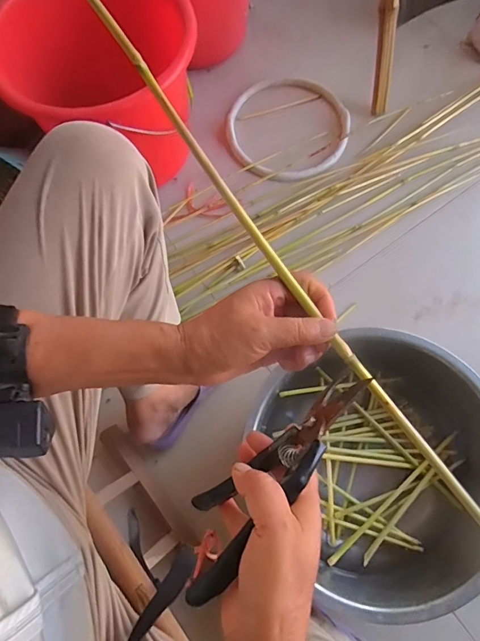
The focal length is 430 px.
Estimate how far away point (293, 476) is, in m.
0.315
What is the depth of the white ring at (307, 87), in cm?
95.0
